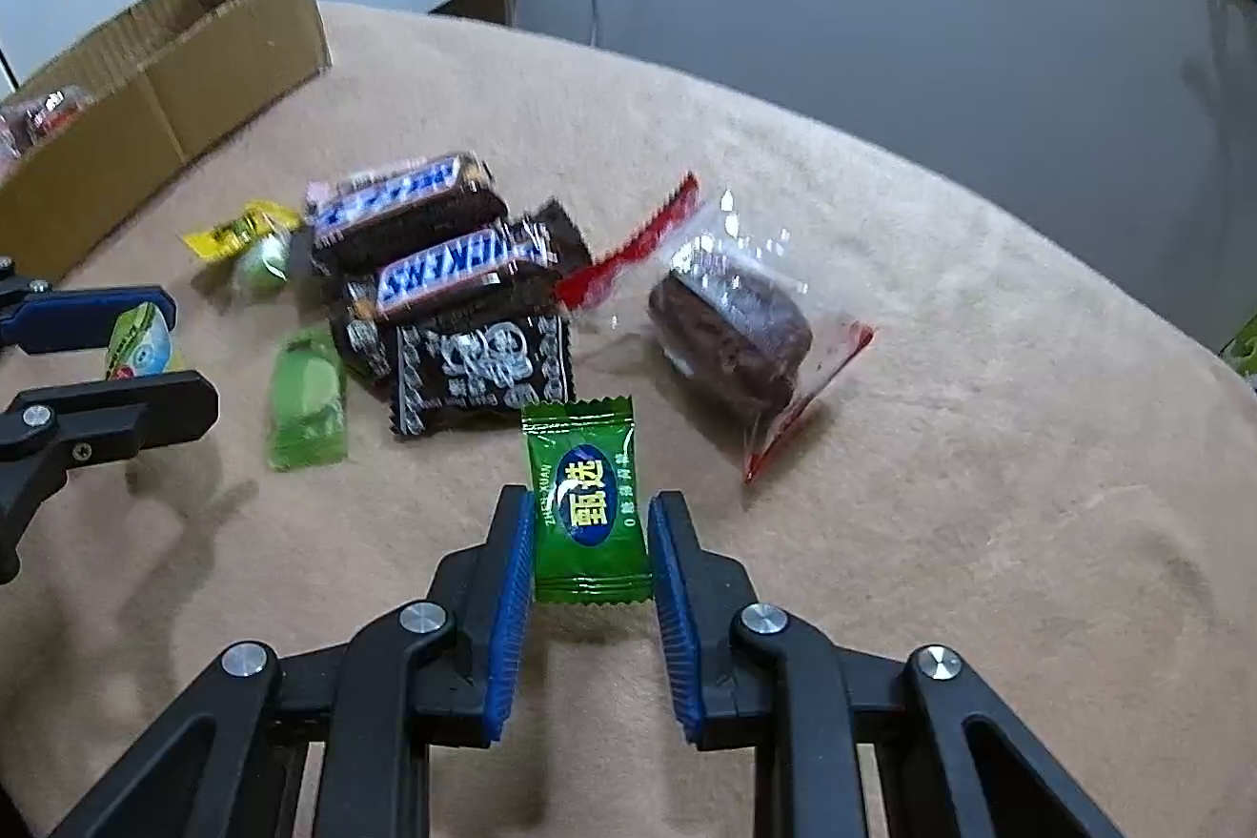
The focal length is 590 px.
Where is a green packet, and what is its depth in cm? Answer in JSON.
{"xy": [592, 558], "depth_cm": 11.5}
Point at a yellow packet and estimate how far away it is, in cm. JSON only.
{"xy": [216, 244], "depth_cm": 17.8}
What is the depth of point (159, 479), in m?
0.142
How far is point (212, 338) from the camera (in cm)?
17.1
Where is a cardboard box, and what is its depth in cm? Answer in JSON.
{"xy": [195, 59], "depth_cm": 19.5}
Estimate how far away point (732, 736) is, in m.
0.064
